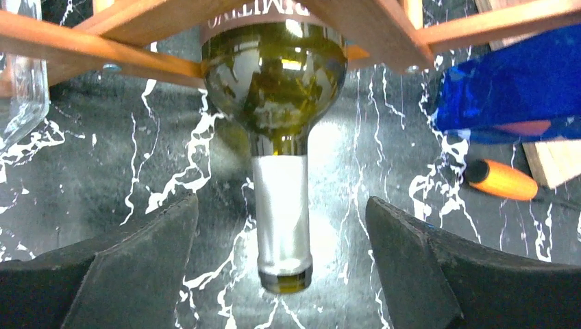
Q1. From the camera's viewpoint, is pixel (568,168) closer in than pixel (157,166)?
A. No
B. Yes
A1. A

Q2. dist pixel (229,16) to pixel (568,168)?
A. 80.6 centimeters
B. 51.6 centimeters
C. 33.1 centimeters
A2. C

Q3. Please tell me the depth of pixel (263,93) as seen from the camera.
A. 13.0 centimeters
B. 6.2 centimeters
C. 4.3 centimeters
D. 9.0 centimeters
A3. A

Q4. How far is it from pixel (278,222) over to pixel (263,93)?
A. 2.0 centimeters
B. 6.1 centimeters
C. 10.7 centimeters
D. 3.5 centimeters
A4. B

Q5. Does pixel (463,272) appear closer to the camera than pixel (273,190) in this picture?
A. Yes
B. No
A5. A

